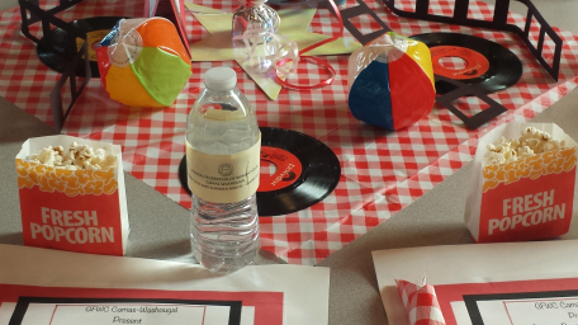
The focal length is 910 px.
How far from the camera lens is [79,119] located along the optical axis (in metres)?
1.33

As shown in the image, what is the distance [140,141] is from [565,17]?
0.82m

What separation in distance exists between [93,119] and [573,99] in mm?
729

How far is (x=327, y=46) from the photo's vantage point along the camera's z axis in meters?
1.52

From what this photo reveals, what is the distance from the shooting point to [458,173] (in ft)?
4.05

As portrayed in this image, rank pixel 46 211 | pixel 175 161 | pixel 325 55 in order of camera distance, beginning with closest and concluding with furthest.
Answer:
1. pixel 46 211
2. pixel 175 161
3. pixel 325 55

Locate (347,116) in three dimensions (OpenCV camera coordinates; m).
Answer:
(0.09, -0.07, 1.35)

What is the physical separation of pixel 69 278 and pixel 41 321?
0.07 m

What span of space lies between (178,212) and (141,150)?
0.51ft

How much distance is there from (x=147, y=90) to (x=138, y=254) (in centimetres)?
33

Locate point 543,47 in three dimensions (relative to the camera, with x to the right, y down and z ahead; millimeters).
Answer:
(420, -190, 1501)

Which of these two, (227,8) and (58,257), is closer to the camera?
(58,257)

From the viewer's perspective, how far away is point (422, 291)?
3.21 ft

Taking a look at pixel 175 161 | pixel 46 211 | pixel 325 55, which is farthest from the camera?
pixel 325 55

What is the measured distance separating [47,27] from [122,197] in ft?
1.80

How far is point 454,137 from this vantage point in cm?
131

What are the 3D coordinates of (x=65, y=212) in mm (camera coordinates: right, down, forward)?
(-254, 57, 1031)

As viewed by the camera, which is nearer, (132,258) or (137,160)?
(132,258)

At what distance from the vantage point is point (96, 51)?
4.53ft

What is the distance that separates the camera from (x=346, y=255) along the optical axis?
1.08 meters

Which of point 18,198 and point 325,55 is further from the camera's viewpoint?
point 325,55

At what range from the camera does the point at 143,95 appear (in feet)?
4.37

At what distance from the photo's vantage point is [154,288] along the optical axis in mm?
1009
